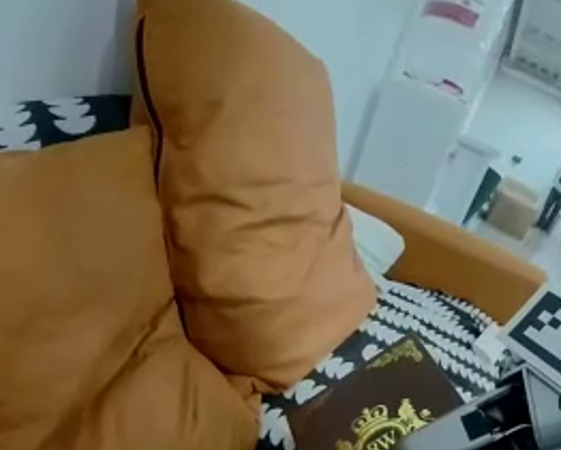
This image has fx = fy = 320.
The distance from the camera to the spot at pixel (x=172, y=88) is 362 mm.
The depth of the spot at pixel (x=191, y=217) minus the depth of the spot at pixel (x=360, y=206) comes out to -358 mm.
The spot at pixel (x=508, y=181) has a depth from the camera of 3775 mm.
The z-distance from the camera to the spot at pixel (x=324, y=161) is 509 mm.
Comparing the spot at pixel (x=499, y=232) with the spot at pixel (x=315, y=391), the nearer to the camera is the spot at pixel (x=315, y=391).
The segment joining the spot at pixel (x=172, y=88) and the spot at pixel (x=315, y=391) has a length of 376 mm.
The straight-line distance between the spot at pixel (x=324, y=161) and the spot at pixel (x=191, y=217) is 234 mm.
